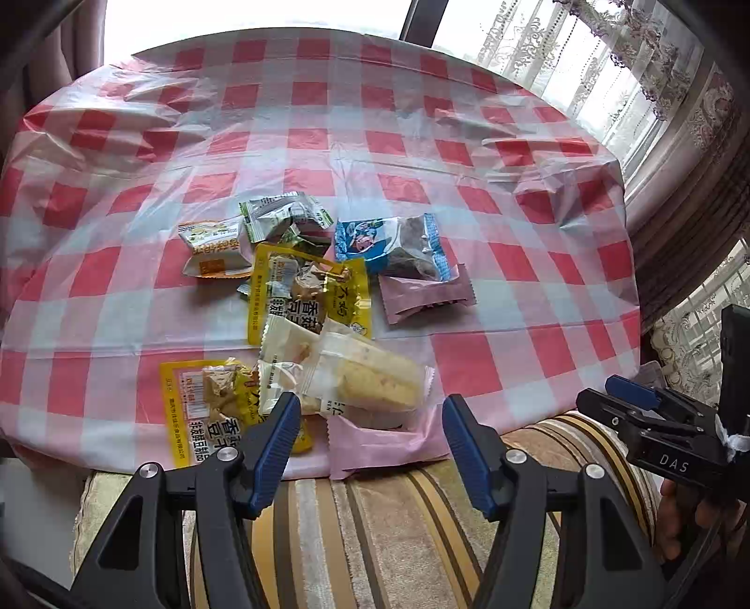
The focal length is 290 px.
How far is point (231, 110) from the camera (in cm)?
31.3
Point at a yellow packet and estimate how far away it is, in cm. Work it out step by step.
Location: (298, 286)
Opposite edges: (250, 295), (369, 295)
Size in pixels = 369 - 250 = 119 px
Real size ~ 8.6 cm
Depth = focal length * real size / size in pixels = 290 * 8.6 / 119 = 21.0 cm
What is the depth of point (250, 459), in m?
0.073
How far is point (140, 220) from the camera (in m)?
0.216
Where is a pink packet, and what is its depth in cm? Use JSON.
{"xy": [404, 297], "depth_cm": 21.7}
